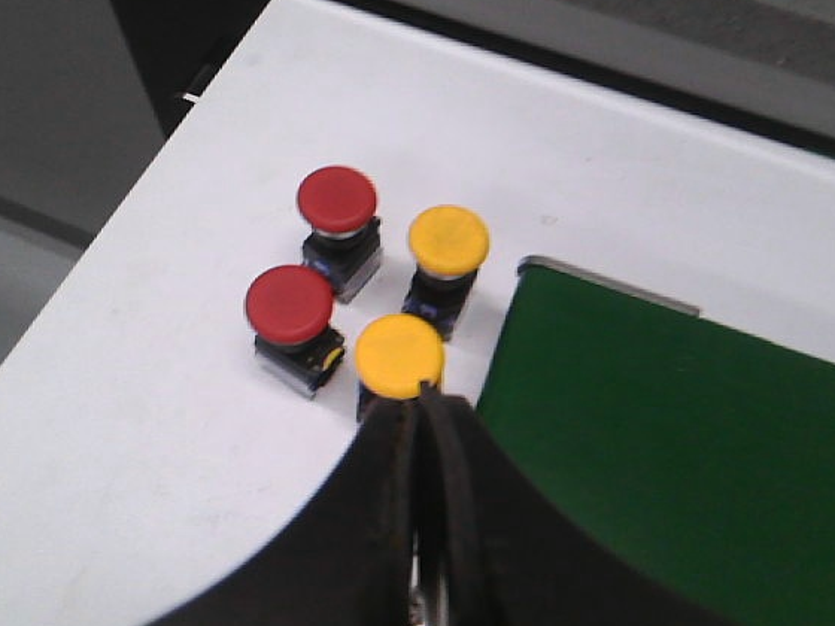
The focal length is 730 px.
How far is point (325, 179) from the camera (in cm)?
34.6
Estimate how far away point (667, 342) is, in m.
0.32
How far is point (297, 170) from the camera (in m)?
0.44
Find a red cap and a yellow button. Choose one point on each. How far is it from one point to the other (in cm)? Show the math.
Red cap: at (288, 304), depth ~ 31.2 cm
Yellow button: at (398, 352), depth ~ 30.3 cm
Offset across the image ~ 5.1 cm
Depth offset = 31.2 - 30.3 = 0.9 cm
Straight-line distance = sqrt(offset across the image**2 + depth offset**2) = sqrt(5.1**2 + 0.9**2) = 5.2 cm
